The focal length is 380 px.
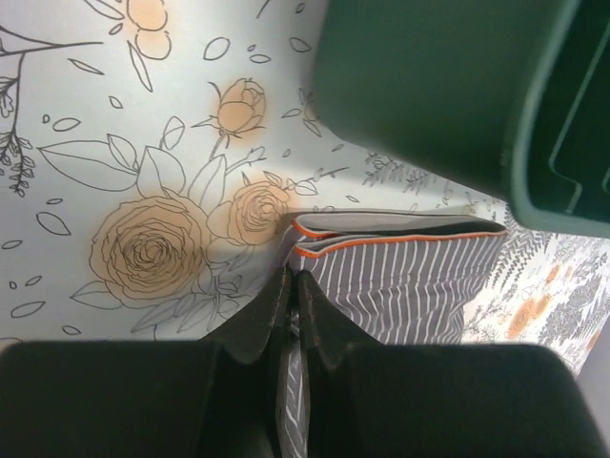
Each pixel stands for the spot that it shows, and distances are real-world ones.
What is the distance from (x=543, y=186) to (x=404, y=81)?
60mm

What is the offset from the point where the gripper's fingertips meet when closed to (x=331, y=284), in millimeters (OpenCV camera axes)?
(17, 6, 21)

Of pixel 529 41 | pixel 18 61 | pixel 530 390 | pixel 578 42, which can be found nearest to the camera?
pixel 530 390

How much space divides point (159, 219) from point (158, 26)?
0.058 m

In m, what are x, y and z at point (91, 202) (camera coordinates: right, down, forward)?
(-0.061, -0.009, 0.110)

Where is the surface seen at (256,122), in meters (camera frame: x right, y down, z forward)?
(-0.014, -0.038, 0.130)

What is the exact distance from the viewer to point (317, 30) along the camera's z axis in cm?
13.1

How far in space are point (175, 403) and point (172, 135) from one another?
0.099 m

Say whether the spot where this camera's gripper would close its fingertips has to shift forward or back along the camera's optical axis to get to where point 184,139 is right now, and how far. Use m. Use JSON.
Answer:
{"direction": "back", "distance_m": 0.031}

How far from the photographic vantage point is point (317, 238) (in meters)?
0.156

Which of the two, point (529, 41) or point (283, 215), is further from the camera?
point (283, 215)

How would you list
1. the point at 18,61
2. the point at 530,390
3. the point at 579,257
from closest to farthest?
1. the point at 530,390
2. the point at 18,61
3. the point at 579,257

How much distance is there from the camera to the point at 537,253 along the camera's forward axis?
32.4 cm

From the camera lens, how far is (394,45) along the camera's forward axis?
9.8 cm

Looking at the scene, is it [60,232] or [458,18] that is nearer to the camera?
[458,18]

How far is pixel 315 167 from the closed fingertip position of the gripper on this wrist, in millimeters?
45

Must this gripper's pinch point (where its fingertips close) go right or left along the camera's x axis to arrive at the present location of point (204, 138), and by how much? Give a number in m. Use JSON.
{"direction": "left", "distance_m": 0.029}

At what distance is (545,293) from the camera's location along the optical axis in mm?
379

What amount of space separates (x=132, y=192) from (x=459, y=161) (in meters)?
0.094

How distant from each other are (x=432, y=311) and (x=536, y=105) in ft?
0.583

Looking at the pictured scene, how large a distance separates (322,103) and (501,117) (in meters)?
0.069

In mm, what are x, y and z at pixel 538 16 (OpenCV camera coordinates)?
(43, -38, 66)

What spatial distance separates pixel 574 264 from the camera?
398 millimetres

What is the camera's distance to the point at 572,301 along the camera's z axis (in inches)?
17.64

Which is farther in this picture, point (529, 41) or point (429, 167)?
point (429, 167)

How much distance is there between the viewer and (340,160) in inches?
6.25

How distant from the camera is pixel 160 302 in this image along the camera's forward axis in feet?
0.444
